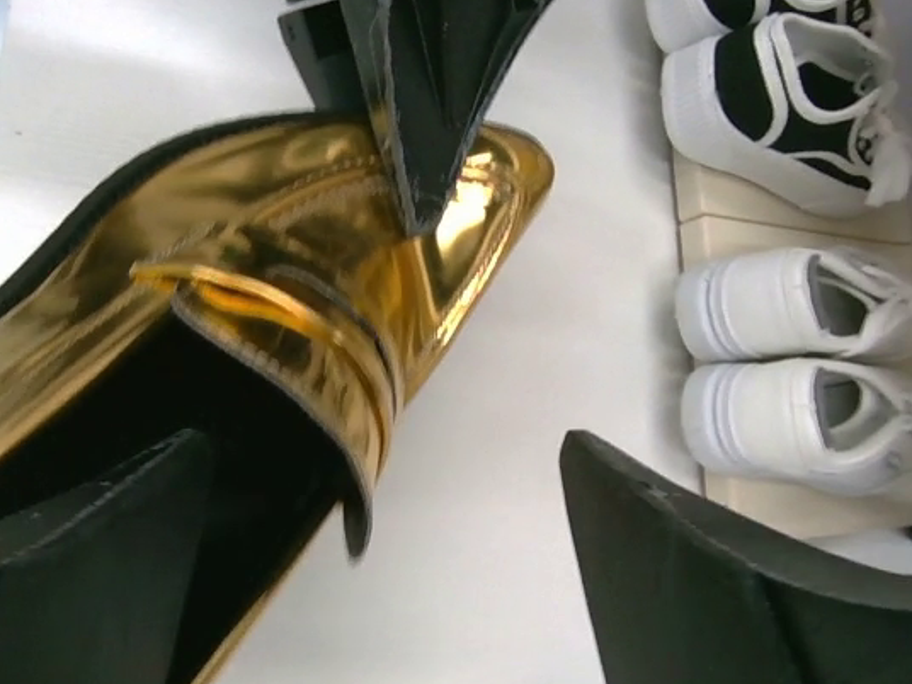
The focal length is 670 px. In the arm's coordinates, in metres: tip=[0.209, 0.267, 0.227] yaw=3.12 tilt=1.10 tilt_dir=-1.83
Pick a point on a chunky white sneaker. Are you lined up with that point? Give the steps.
Chunky white sneaker: at (837, 427)
Where the gripper would land if it went straight down: (216, 462)
Error right in the picture ~ 0.344 m
Error up in the picture ~ 0.020 m
Picture right, in the arm's axes = (cos(yaw), sin(yaw)) = (cos(3.12), sin(3.12)) = (-1.000, 0.022)
Picture up, in the arm's axes = (-sin(yaw), cos(yaw)) = (-0.022, -1.000)
Move = error right * picture right + error up * picture up = 0.344 * (-1.000, 0.022) + 0.020 * (-0.022, -1.000) = (-0.344, -0.012) m
Goal = tip + move = (0.209, 0.267) + (-0.344, -0.012) = (-0.135, 0.255) m
Distance to move = sqrt((-0.344)**2 + (-0.012)**2) = 0.344 m
Lined up (within 0.02 m)? 0.344 >= 0.02, so no
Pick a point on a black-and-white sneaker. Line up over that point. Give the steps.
Black-and-white sneaker: at (778, 104)
Where the gripper would land if it went straight down: (216, 462)
Error right in the picture ~ 0.308 m
Error up in the picture ~ 0.218 m
Picture right, in the arm's axes = (cos(yaw), sin(yaw)) = (cos(3.12), sin(3.12)) = (-1.000, 0.022)
Picture up, in the arm's axes = (-sin(yaw), cos(yaw)) = (-0.022, -1.000)
Move = error right * picture right + error up * picture up = 0.308 * (-1.000, 0.022) + 0.218 * (-0.022, -1.000) = (-0.313, -0.211) m
Goal = tip + move = (0.209, 0.267) + (-0.313, -0.211) = (-0.104, 0.056) m
Distance to move = sqrt((-0.313)**2 + (-0.211)**2) = 0.377 m
Lined up before moving (within 0.02 m)? 0.377 >= 0.02, so no
